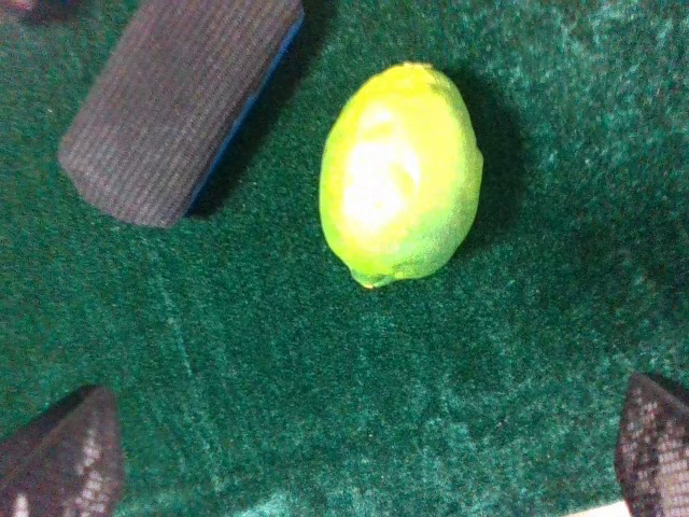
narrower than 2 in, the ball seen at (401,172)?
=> No
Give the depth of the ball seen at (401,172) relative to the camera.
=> It's 232 mm away.
